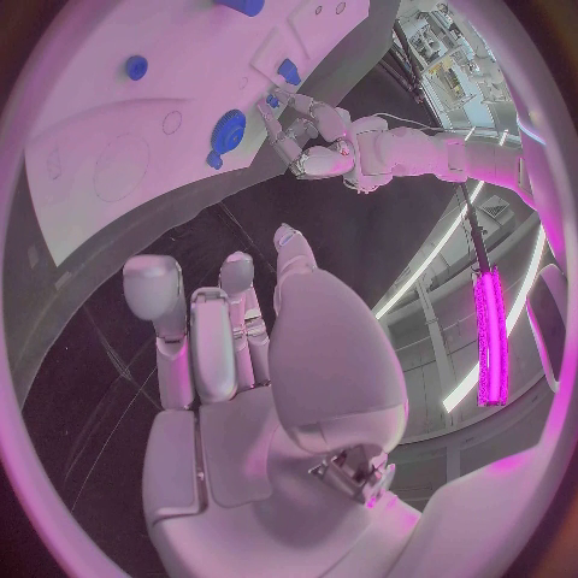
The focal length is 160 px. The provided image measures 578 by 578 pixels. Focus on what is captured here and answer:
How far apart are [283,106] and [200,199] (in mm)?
232

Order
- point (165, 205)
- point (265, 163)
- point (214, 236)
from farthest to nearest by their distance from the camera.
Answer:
point (214, 236)
point (265, 163)
point (165, 205)

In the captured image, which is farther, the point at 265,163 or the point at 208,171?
the point at 265,163

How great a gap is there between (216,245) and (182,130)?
72.4 cm

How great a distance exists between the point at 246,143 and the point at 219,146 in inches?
4.15

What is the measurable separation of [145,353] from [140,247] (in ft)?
1.565

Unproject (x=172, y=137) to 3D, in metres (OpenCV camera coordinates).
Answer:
(-0.125, -0.136, 0.128)

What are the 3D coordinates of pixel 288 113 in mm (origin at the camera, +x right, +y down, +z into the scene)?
(11, -326, 297)

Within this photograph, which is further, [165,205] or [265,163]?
[265,163]

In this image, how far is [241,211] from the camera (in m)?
0.873

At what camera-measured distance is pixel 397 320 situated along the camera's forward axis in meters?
2.464

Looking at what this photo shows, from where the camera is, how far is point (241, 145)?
264 mm

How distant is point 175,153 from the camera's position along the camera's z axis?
0.148 meters

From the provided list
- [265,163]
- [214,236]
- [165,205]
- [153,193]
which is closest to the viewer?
[153,193]

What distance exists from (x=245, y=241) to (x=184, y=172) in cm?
75.3

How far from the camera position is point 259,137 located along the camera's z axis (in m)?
0.292

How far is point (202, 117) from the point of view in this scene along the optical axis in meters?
0.141

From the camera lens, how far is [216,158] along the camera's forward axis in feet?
0.691

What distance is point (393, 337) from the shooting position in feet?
7.934

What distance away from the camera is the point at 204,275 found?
2.417 feet

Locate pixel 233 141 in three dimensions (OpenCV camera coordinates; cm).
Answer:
(-7.6, -17.7, 20.1)

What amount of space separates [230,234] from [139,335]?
2.050ft
